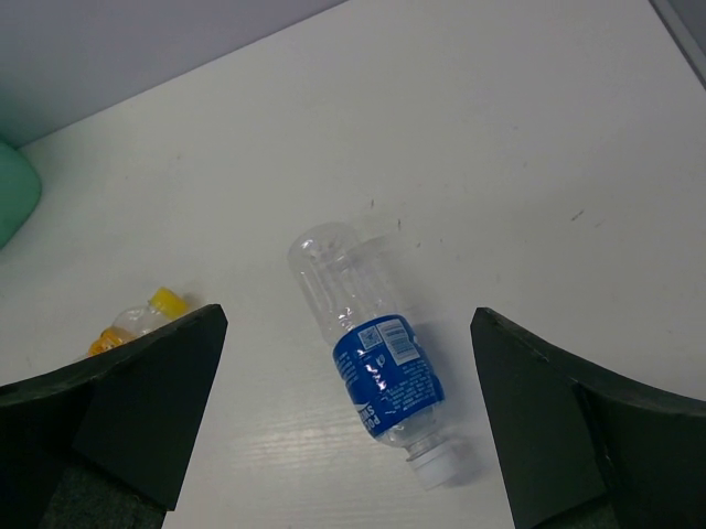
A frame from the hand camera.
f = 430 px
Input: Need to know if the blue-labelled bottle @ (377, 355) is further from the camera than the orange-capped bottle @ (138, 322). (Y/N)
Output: N
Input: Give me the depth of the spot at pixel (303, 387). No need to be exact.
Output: 37 cm
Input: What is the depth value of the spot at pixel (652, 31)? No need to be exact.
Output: 38 cm
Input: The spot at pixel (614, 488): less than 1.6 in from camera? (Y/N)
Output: N
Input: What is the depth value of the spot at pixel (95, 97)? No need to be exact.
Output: 61 cm
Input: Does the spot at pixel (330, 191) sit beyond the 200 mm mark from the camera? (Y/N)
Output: Y
